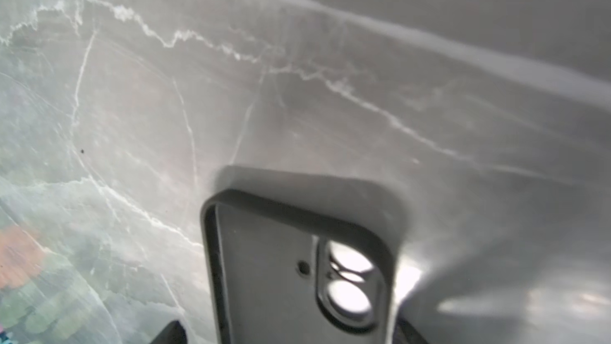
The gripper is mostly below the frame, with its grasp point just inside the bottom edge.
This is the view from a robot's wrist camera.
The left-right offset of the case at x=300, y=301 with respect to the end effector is 0.008 m to the right.
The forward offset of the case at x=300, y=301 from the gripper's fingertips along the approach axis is 0.018 m.
